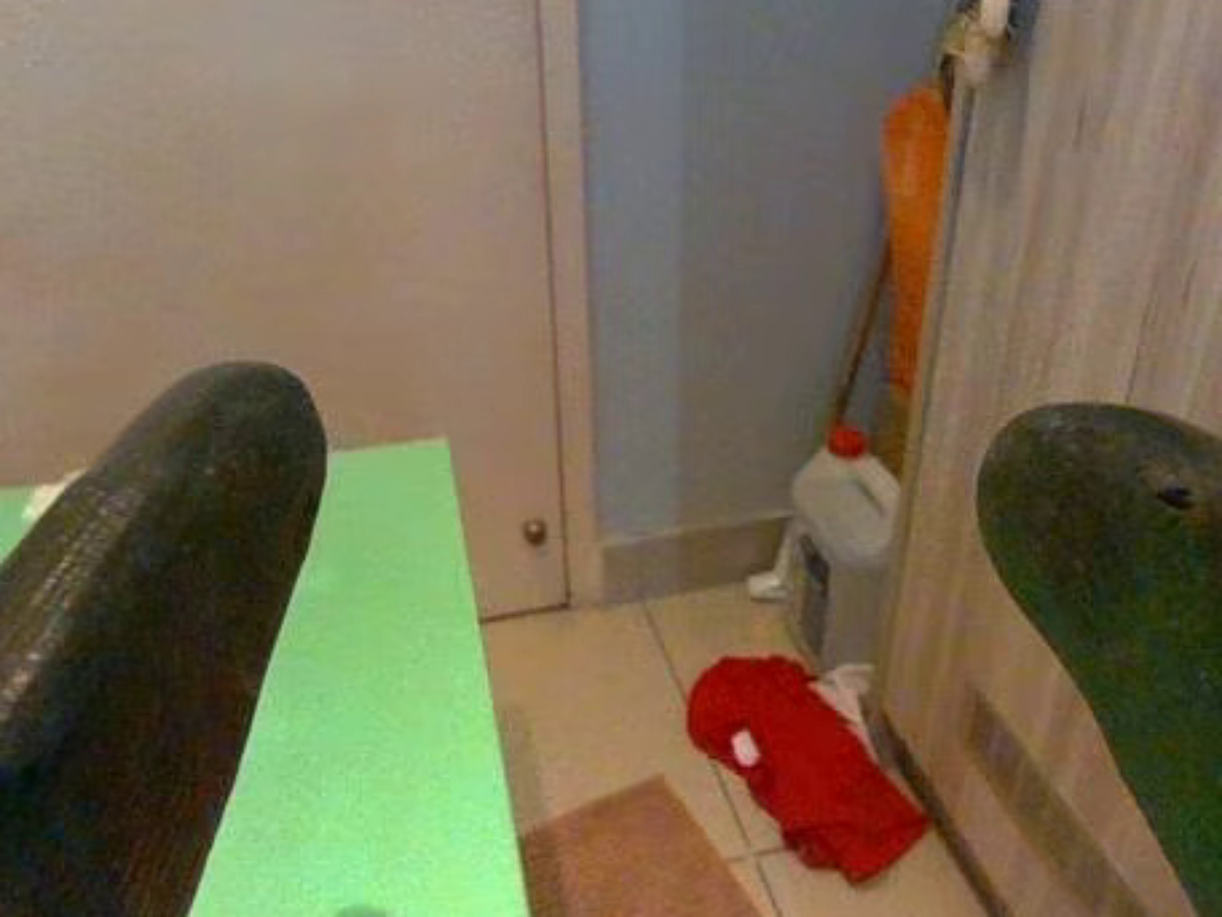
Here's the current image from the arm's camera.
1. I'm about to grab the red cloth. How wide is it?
110 millimeters.
